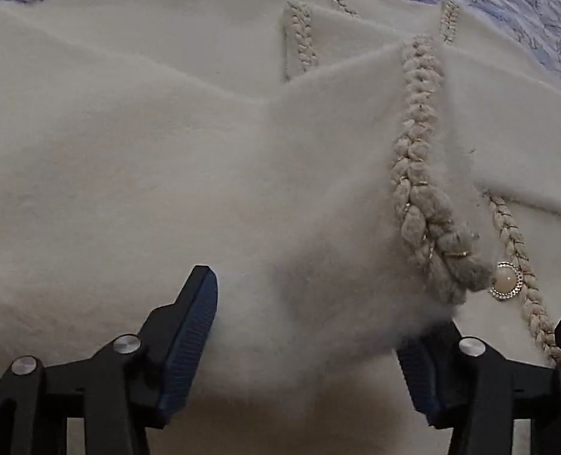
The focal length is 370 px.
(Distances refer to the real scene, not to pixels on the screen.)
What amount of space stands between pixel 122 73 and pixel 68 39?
0.052 metres

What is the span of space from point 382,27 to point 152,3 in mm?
182

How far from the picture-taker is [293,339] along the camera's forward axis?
4.60 inches

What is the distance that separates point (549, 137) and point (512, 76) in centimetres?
7.3

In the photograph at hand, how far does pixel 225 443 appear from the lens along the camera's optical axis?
116 millimetres

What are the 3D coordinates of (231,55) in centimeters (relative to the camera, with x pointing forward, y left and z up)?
(21.1, 3.1, 10.7)

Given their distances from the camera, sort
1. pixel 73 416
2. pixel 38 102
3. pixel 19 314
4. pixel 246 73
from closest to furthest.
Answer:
pixel 73 416 → pixel 19 314 → pixel 38 102 → pixel 246 73

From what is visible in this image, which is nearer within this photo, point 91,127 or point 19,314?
point 19,314

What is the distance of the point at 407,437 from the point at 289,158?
133 mm

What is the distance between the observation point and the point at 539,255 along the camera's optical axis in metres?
0.197

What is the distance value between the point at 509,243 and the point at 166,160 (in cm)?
19.4

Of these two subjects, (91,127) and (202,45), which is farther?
(202,45)

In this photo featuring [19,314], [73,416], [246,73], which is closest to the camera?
[73,416]

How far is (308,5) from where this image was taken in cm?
23.1

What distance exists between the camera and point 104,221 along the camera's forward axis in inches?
5.52

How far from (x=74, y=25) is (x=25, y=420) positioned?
0.235m

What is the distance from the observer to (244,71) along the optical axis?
20.5cm

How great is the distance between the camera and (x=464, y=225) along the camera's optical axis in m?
0.073

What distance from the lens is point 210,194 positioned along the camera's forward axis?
6.19 inches

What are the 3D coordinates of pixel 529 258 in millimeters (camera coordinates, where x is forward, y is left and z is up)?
(192, -155, -24)

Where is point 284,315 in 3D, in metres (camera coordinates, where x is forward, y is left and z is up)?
(0.121, -0.001, -0.030)

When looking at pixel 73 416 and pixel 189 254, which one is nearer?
pixel 73 416

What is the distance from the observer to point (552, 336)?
154 mm
